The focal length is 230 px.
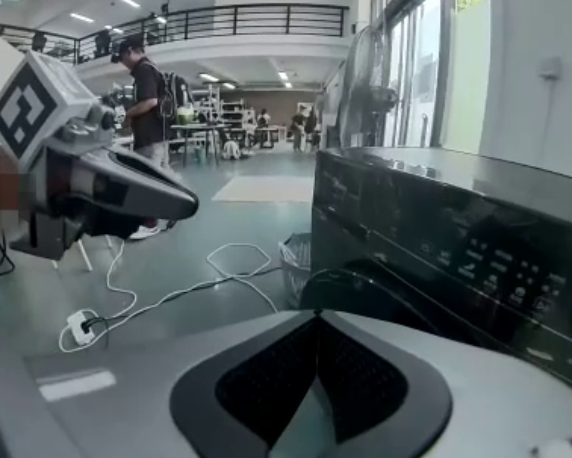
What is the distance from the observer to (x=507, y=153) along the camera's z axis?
70.6cm

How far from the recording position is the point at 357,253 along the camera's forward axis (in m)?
0.355

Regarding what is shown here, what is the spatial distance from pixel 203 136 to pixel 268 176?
232.1 cm

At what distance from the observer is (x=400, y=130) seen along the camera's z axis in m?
2.392

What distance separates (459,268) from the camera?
195 mm

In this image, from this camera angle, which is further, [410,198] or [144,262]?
[144,262]

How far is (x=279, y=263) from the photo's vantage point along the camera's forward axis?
1.466m

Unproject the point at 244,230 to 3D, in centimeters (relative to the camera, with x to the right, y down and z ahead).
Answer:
(-33.8, 1.4, 187.4)

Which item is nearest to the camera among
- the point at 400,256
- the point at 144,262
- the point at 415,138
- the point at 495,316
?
the point at 495,316

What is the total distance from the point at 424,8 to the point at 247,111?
4.291 m

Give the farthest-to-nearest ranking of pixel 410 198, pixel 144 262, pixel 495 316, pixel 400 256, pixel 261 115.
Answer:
pixel 261 115 → pixel 144 262 → pixel 400 256 → pixel 410 198 → pixel 495 316

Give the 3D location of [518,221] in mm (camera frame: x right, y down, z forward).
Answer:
(193, -1, 135)

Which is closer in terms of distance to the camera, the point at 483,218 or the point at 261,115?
the point at 483,218

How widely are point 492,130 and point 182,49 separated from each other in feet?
18.348

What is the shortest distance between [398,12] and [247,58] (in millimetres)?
3050

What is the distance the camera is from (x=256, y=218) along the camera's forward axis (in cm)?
206.4

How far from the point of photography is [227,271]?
4.678ft

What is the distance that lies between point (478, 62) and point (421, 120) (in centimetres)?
89.9

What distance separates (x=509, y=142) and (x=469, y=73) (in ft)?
3.348

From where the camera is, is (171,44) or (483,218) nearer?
(483,218)

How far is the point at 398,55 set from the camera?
2.248 metres

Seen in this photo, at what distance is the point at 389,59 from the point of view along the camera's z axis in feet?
8.259

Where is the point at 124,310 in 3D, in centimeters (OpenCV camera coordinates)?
(-85.7, 44.0, 110.1)
